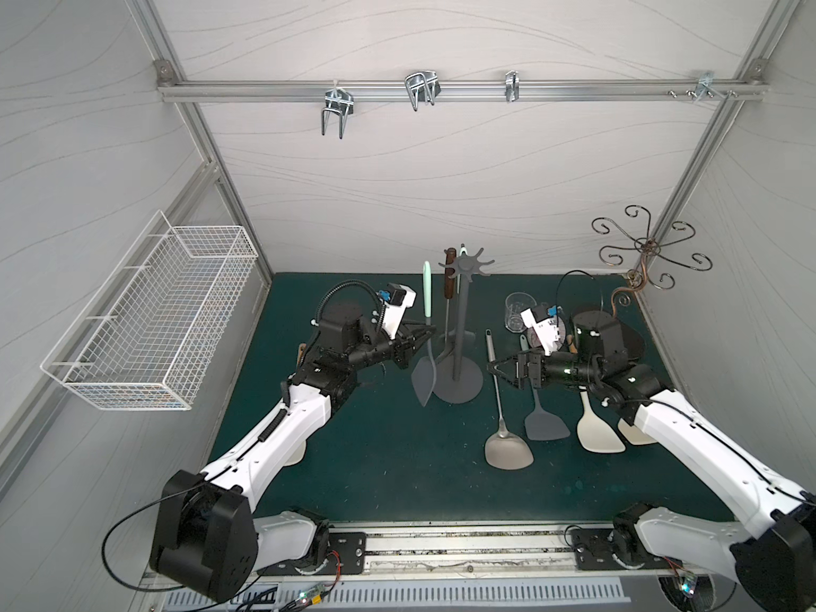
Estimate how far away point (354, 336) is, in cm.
62.1
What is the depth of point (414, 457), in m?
0.873
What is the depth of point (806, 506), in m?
0.417
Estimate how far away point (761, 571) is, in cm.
42.1
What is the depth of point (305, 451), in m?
0.852
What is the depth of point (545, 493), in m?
0.825
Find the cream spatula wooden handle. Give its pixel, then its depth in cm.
(595, 434), 88.3 cm
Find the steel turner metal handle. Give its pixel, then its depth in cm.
(501, 445), 88.5 cm
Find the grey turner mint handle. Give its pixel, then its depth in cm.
(541, 425), 89.9 cm
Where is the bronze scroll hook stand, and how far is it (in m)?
(651, 248), 0.853 m
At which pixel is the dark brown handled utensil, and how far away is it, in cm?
(449, 252), 70.8 cm
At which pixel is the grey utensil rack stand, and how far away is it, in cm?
(449, 373), 99.4 cm
